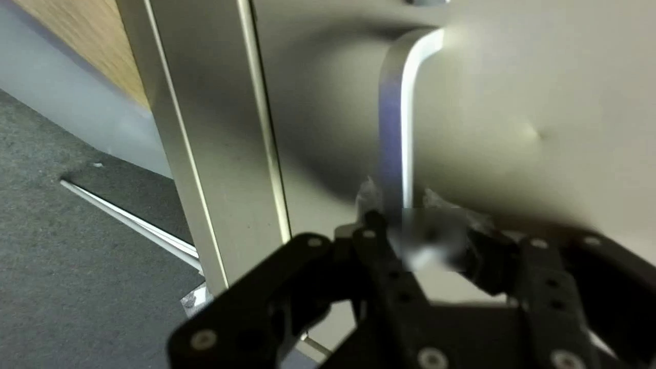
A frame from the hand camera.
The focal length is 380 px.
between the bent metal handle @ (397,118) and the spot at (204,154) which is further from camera The spot at (204,154) is further away.
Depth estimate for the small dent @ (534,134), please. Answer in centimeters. 12.9 centimeters.
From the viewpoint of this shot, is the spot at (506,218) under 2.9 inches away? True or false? False
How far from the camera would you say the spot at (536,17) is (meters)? It's about 0.114 meters away.
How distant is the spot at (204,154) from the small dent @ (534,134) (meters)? My estimate is 0.188 meters.
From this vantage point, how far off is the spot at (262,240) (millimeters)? It's 248 millimeters away.
